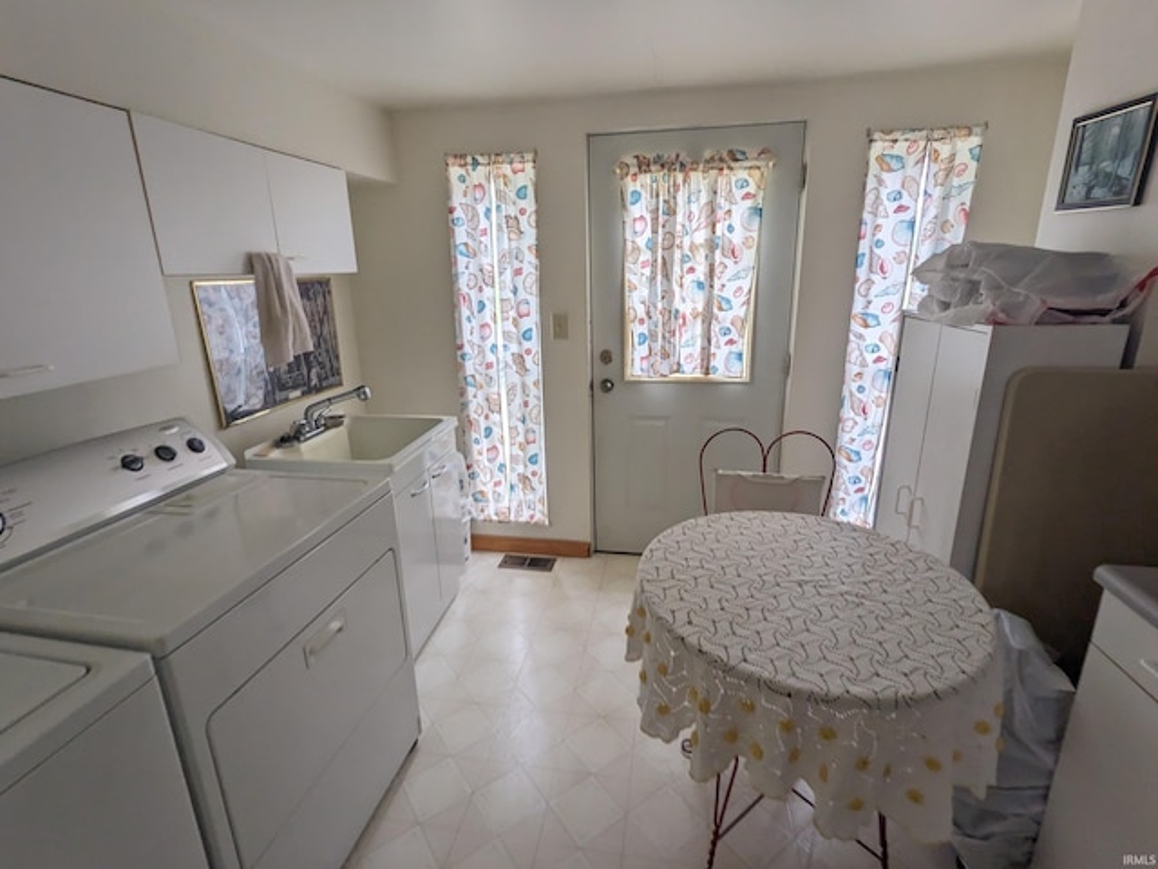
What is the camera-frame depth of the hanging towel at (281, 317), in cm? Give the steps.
Opposite edges: (261, 252), (286, 365)
Actual span parallel to the image plane ≈ 38.9 cm
Span in pixels = √((286 - 261)² + (365 - 252)²) = 116 px
Focal length ≈ 560 px
Distance = focal length · actual span / span in pixels = 560 · 38.9 / 116 = 187.8 cm
